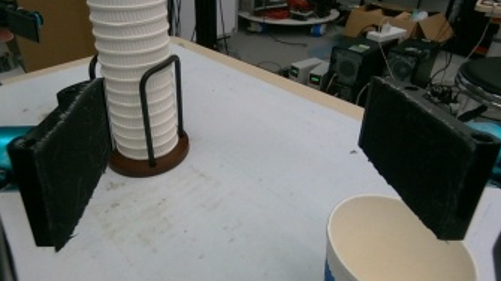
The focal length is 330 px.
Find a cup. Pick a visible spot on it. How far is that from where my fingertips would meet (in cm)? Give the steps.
Where the fingertips would meet: pixel (236, 132), depth ~ 11.2 cm
Cup: pixel (404, 265), depth ~ 21.1 cm
Ahead = object depth - fingertip depth = 21.1 - 11.2 = 9.9 cm
Right of the fingertips ~ 11.8 cm
Down from the fingertips ~ 9.3 cm
Distance = sqrt(ahead**2 + right**2 + down**2) = sqrt(9.9**2 + 11.8**2 + 9.3**2) = 18.0 cm
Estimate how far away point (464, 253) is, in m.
0.182
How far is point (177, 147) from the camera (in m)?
0.406
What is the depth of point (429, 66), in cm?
166.3
